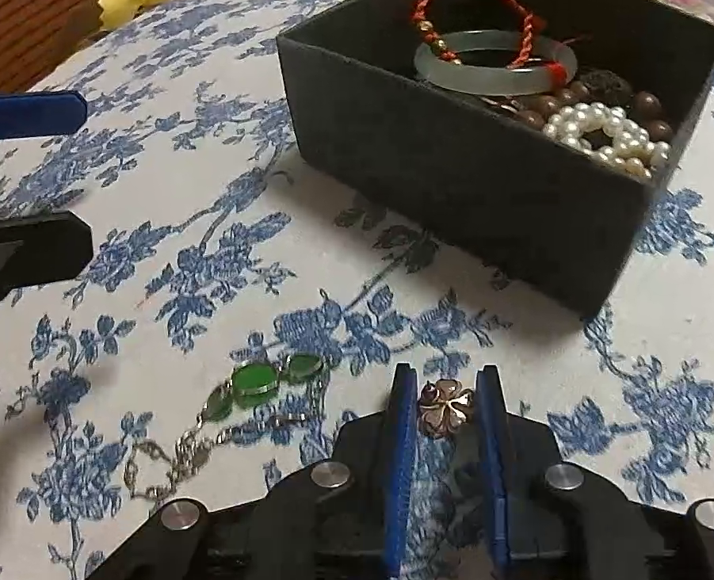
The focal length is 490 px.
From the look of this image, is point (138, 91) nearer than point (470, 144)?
No

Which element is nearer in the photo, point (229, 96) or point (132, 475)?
point (132, 475)

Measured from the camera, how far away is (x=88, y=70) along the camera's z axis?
0.975 ft

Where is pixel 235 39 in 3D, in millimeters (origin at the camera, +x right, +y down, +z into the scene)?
(-84, -157, 278)

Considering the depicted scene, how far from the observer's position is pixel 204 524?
0.236 ft

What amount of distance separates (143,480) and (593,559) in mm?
120

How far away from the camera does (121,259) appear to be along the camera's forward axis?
17.7 centimetres

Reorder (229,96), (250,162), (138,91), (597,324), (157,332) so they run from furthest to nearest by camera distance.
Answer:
1. (138,91)
2. (229,96)
3. (250,162)
4. (157,332)
5. (597,324)

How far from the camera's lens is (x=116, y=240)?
18.4 centimetres

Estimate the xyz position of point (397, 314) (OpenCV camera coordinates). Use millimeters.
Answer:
(12, 8, 147)

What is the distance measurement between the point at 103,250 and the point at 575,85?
20.4cm

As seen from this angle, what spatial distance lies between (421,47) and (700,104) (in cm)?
12.2

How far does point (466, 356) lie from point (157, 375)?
96 millimetres

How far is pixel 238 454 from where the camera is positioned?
0.128m

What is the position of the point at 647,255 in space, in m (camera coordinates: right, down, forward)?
(0.098, -0.011, 0.145)

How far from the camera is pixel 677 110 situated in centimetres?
16.5

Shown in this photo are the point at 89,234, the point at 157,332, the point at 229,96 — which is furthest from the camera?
the point at 229,96

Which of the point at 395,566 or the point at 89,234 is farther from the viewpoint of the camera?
the point at 89,234

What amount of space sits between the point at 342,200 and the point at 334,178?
0.043ft

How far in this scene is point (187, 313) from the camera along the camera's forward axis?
15.8 centimetres

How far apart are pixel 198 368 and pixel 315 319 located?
0.040m

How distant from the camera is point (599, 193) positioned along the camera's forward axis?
0.328 feet

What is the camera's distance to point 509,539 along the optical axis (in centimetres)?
6.7
